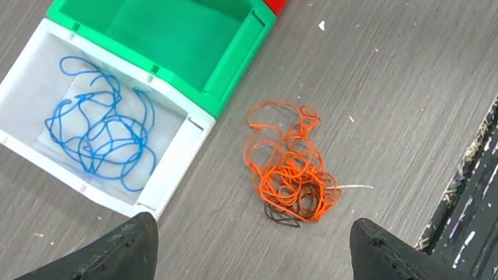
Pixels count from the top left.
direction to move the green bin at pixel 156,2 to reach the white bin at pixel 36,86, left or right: left
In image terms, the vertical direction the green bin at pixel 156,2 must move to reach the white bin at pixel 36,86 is down.
